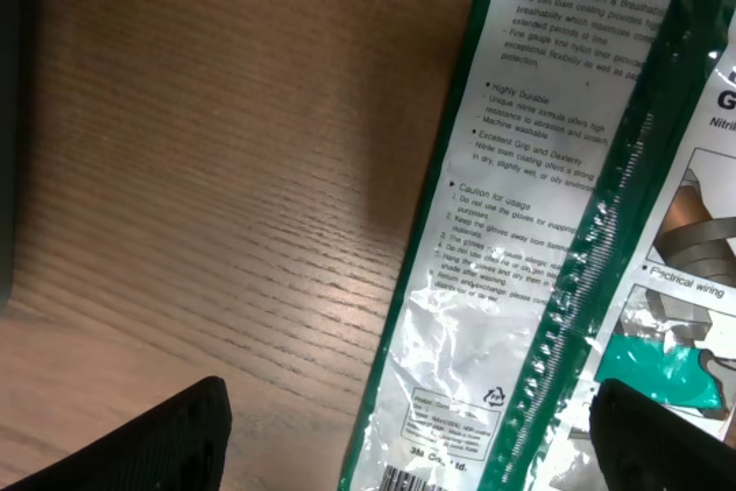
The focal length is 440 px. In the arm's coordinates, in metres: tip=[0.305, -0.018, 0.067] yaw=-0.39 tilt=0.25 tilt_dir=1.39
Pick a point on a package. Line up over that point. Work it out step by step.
Package: pixel (626, 217)
Going straight down, the gripper lands at: (414, 297)
Error right in the image ≈ 0.070 m
Error up in the image ≈ 0.032 m
Image right, in the arm's axes = (cos(yaw), sin(yaw)) = (cos(-0.39), sin(-0.39)) = (0.925, -0.380)
Image up, in the arm's axes = (-sin(yaw), cos(yaw)) = (0.380, 0.925)
Move = error right × image right + error up × image up = 0.070 × (0.925, -0.380) + 0.032 × (0.380, 0.925) = (0.077, 0.003) m
Goal = tip + move = (0.305, -0.018) + (0.077, 0.003) = (0.382, -0.015) m
Length of the move = √(0.077² + 0.003²) = 0.077 m
Lined up before moving (within 0.02 m)? 0.077 ≥ 0.02, so no
